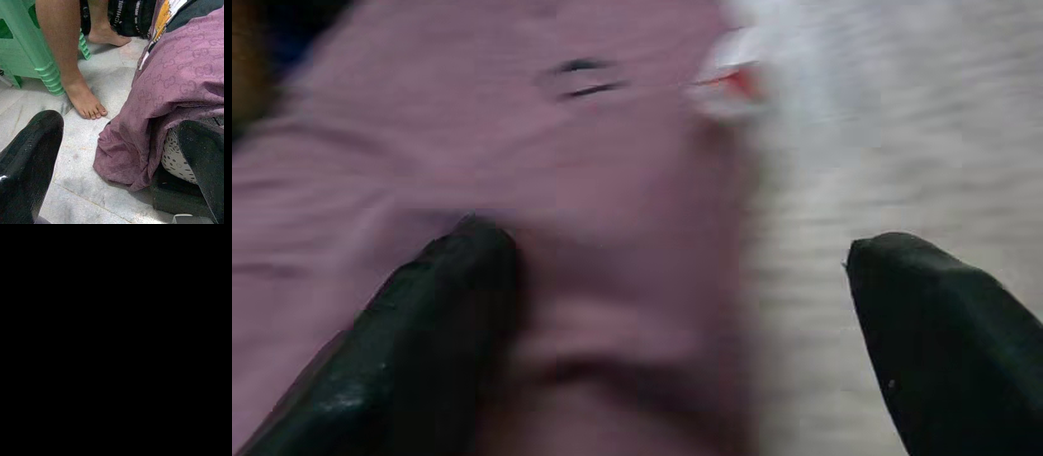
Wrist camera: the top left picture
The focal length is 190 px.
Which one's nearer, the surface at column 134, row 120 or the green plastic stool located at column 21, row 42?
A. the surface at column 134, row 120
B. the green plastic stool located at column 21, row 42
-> A.
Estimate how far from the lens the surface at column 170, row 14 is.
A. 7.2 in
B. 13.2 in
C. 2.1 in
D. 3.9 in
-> B.
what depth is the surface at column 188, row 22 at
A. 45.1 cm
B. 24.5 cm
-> B.
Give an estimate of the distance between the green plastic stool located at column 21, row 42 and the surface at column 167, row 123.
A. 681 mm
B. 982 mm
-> A.
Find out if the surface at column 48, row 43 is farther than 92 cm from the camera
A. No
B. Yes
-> A.
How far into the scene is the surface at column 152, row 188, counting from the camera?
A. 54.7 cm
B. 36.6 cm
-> B.
